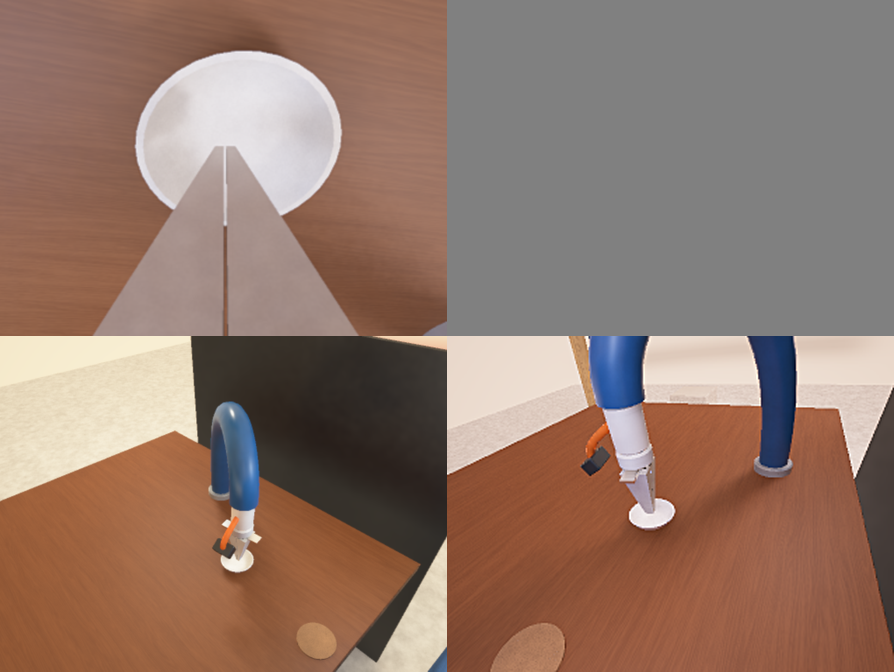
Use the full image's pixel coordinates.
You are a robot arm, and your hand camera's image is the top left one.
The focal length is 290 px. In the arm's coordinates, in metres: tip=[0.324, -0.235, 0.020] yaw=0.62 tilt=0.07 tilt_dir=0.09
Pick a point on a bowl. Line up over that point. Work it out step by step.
Bowl: pixel (245, 116)
Spot straight below the gripper: (222, 132)
Error right in the image ≈ 0.011 m
Error up in the image ≈ 0.009 m
Image right, in the arm's axes = (cos(yaw), sin(yaw)) = (cos(0.62), sin(0.62)) = (0.814, 0.581)
Image up, in the arm's axes = (-sin(yaw), cos(yaw)) = (-0.581, 0.814)
Move = error right × image right + error up × image up = 0.011 × (0.814, 0.581) + 0.009 × (-0.581, 0.814) = (0.004, 0.014) m
New position = tip + move = (0.324, -0.235) + (0.004, 0.014) = (0.328, -0.221) m
Length of the move = √(0.004² + 0.014²) = 0.015 m
Lined up to begin with (within 0.02 m)? 0.015 < 0.02, so yes
